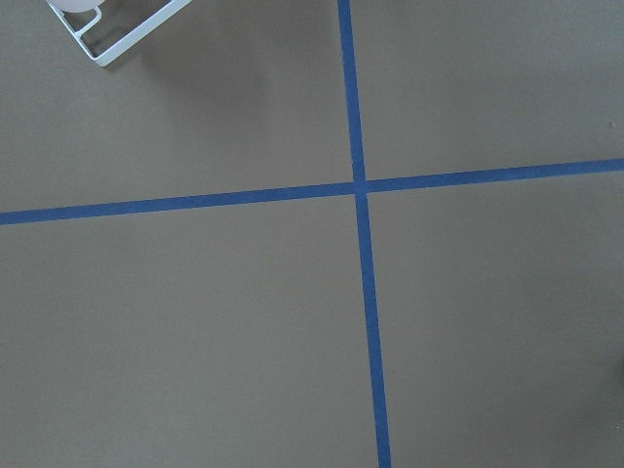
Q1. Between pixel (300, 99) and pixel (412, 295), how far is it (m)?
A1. Approximately 0.183 m.

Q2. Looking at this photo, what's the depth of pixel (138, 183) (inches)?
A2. That's 14.7 in.

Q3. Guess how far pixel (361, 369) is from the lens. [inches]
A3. It's 14.3 in away.

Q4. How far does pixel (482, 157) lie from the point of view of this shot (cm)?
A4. 36.5 cm.

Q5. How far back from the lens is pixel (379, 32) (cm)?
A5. 37.1 cm.

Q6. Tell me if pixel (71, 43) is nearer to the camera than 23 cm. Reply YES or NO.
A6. NO

